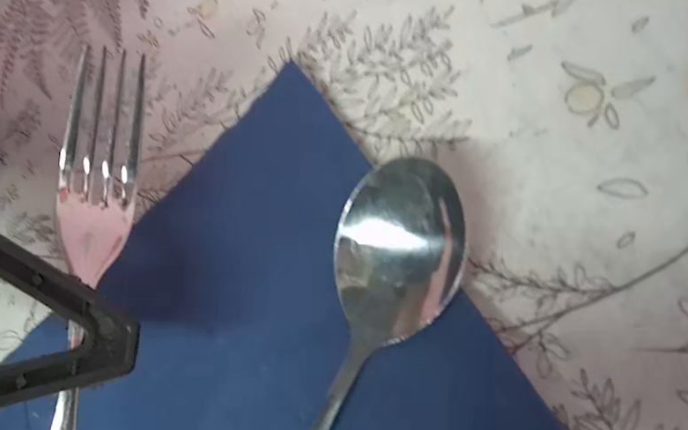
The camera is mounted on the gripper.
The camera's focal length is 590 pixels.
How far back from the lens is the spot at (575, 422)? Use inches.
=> 5.8
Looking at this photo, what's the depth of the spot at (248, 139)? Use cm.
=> 20.6
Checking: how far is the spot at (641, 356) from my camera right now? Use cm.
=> 14.8
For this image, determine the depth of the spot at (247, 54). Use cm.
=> 22.0
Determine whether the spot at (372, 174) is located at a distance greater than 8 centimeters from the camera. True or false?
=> True.
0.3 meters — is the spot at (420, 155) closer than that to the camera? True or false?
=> True.
